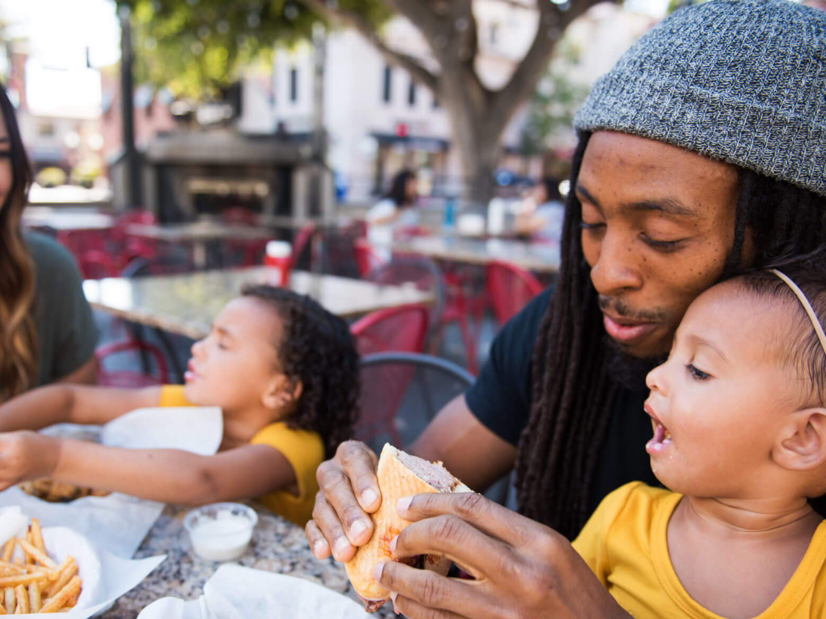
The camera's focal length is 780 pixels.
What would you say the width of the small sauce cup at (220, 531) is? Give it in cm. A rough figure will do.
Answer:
about 6 cm
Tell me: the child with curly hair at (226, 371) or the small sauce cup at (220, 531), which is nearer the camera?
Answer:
the small sauce cup
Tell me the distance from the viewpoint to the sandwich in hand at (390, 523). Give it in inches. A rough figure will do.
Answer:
about 20 in
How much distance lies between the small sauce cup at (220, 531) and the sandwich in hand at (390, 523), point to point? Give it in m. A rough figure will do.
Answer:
about 0.23 m
